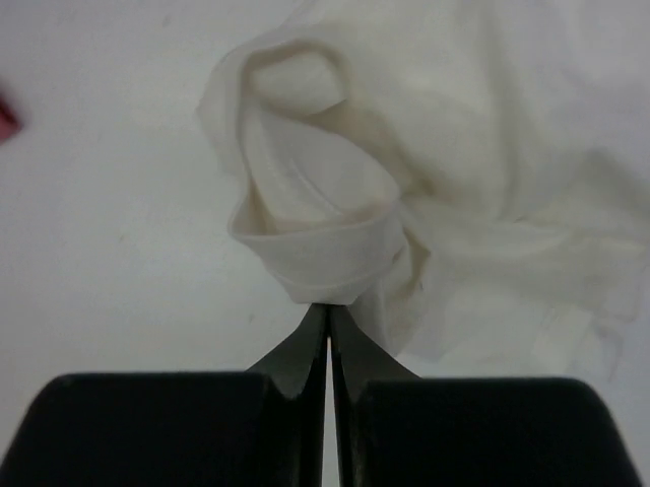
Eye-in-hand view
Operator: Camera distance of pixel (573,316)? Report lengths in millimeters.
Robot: 229 millimeters
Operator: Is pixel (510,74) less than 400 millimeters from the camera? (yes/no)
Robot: yes
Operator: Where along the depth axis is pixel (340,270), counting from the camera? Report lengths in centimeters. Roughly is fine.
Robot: 15 centimeters
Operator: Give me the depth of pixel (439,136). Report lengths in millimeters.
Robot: 205 millimeters
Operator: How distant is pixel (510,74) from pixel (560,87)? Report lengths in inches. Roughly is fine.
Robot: 1 inch
